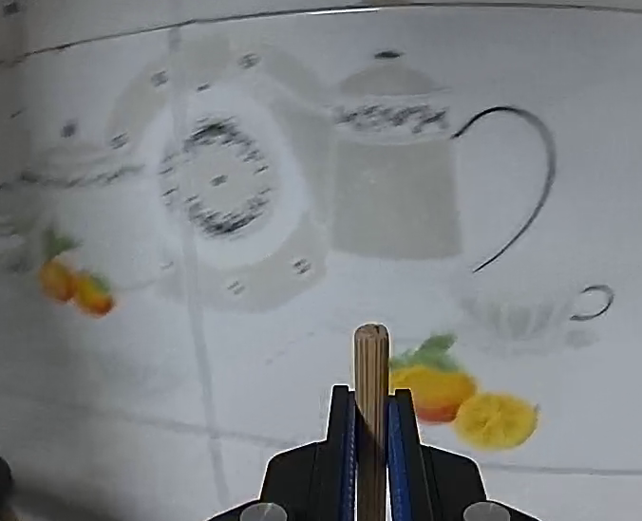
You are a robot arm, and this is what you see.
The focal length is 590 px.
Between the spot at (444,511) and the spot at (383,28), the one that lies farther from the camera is the spot at (383,28).
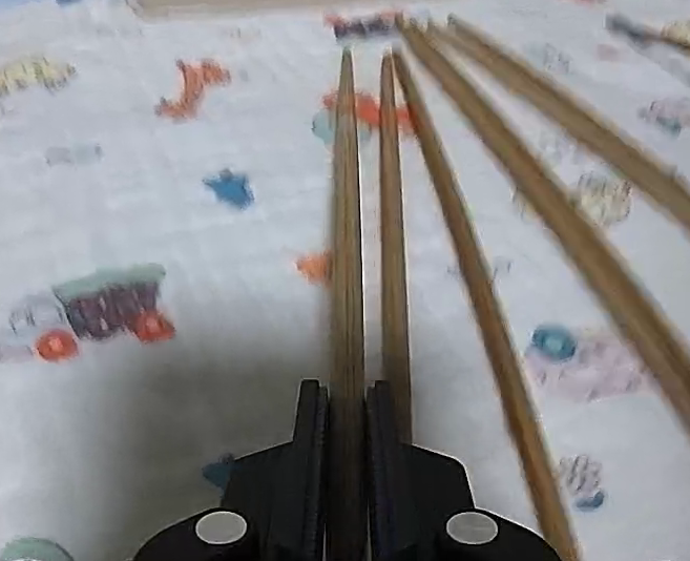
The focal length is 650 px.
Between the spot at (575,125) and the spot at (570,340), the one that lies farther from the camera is the spot at (575,125).
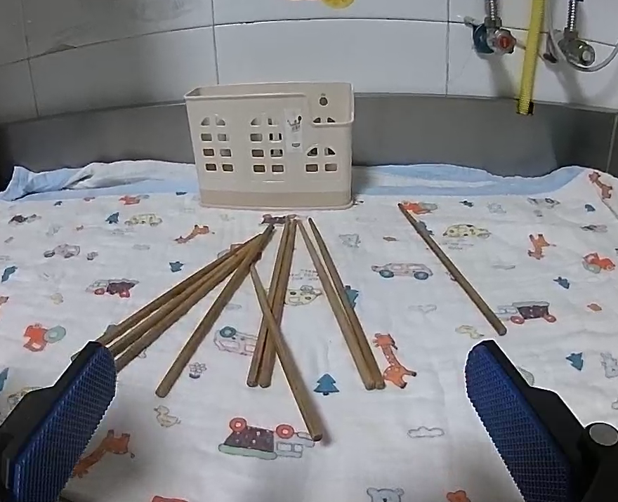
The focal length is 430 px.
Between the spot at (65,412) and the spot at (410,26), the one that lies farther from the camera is the spot at (410,26).
